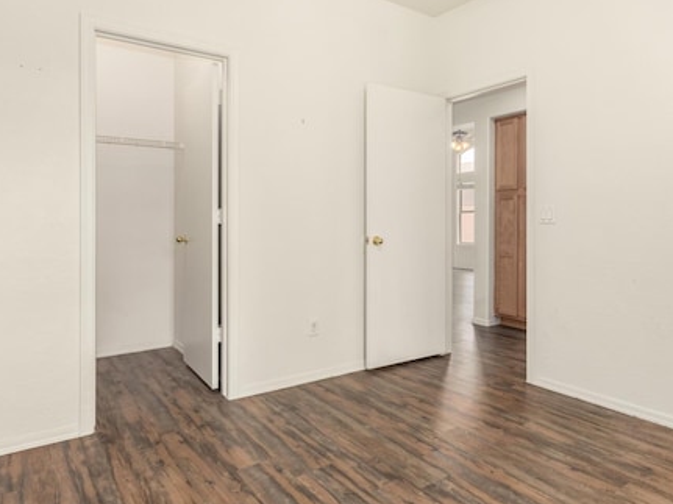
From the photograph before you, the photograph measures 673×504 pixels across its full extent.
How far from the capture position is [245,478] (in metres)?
2.20

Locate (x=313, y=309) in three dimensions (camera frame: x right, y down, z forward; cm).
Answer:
(-16, 40, 345)

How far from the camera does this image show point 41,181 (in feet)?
8.11

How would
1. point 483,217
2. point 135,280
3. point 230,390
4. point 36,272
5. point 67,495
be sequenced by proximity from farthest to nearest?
point 483,217 > point 135,280 > point 230,390 > point 36,272 > point 67,495

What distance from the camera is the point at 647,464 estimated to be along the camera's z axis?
226 centimetres

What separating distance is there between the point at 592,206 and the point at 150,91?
142 inches

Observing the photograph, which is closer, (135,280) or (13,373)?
(13,373)

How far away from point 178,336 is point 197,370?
0.77 m

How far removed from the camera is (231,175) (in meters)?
3.07

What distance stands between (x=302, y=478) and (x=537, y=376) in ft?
6.22

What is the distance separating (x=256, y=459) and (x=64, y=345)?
1157 mm

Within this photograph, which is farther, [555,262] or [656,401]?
[555,262]

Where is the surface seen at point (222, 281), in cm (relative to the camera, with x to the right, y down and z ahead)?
(-73, 19, 318)

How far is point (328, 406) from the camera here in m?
3.00

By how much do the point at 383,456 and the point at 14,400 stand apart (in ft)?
5.97

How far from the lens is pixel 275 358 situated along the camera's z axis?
3.31 meters

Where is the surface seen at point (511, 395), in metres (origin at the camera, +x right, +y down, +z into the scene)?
(1.13, 0.92, 3.14)

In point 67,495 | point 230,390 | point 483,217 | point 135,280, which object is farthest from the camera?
point 483,217

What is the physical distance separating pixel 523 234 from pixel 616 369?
6.88ft

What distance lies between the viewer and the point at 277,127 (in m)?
3.21

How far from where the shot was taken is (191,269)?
372 cm

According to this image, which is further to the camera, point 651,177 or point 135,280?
point 135,280

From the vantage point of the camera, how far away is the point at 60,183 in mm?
2514
